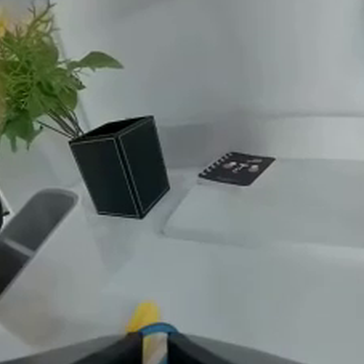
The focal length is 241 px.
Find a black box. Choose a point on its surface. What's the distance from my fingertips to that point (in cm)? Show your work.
Where the fingertips would meet: at (138, 329), depth ≈ 10.7 cm
Black box: at (121, 167), depth ≈ 29.0 cm
Forward = object depth − fingertip depth = 29.0 − 10.7 = 18.3 cm
Right of the fingertips ≈ -3.3 cm
Down from the fingertips ≈ -11.2 cm
Distance = √(forward² + right² + down²) = √(18.3² + (-3.3)² + (-11.2)²) = 21.7 cm
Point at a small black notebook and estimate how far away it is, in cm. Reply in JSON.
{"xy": [238, 170], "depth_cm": 32.7}
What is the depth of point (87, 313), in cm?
21.2
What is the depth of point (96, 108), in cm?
48.4
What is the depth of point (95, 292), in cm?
23.2
